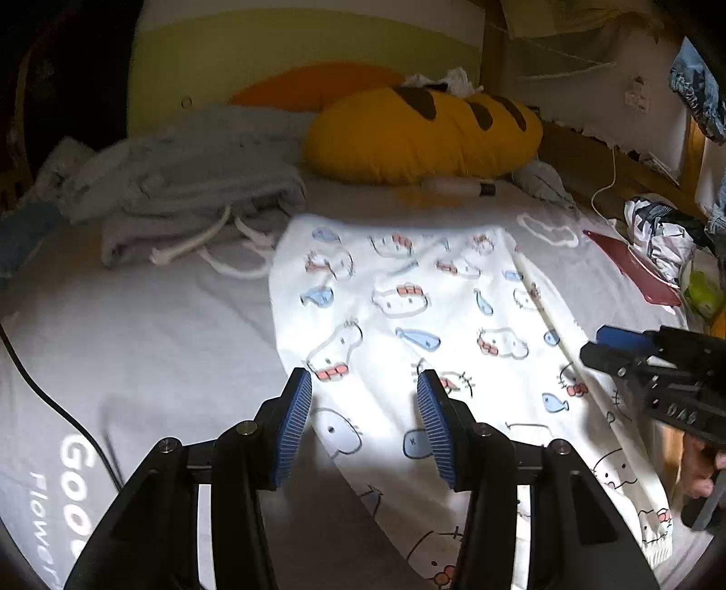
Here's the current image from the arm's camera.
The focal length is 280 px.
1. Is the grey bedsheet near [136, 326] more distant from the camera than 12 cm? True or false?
True.
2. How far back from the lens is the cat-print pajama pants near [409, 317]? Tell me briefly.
It's roughly 20 cm from the lens.
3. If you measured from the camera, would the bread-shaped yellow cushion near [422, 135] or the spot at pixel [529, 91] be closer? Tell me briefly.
Pretty sure it's the bread-shaped yellow cushion near [422, 135].
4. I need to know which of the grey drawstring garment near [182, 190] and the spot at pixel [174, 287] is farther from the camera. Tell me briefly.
The grey drawstring garment near [182, 190], I'd say.
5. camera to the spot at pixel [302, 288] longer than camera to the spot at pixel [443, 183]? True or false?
False.
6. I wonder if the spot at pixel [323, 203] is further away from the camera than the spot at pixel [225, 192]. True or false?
True.
